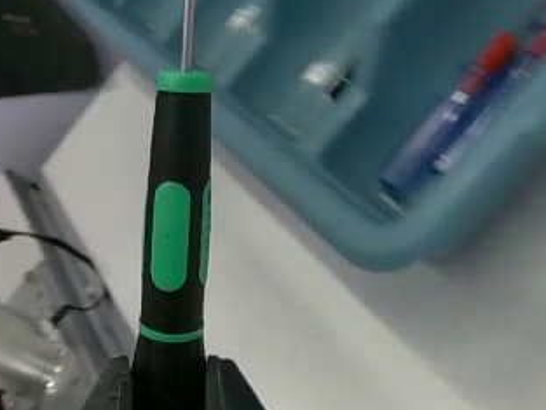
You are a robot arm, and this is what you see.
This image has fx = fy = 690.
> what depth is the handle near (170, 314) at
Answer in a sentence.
It's about 130 mm away.
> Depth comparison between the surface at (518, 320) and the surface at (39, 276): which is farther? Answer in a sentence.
The surface at (39, 276) is the farther one.
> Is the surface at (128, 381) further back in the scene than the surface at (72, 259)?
Nope
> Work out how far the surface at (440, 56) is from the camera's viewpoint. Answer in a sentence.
Its depth is about 411 mm.
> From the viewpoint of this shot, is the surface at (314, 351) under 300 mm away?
Nope
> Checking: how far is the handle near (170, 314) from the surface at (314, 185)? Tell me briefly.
Just about 213 mm.
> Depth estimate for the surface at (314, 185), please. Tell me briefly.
About 338 mm from the camera.
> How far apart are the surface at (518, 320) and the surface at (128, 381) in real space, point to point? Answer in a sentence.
They're about 268 mm apart.
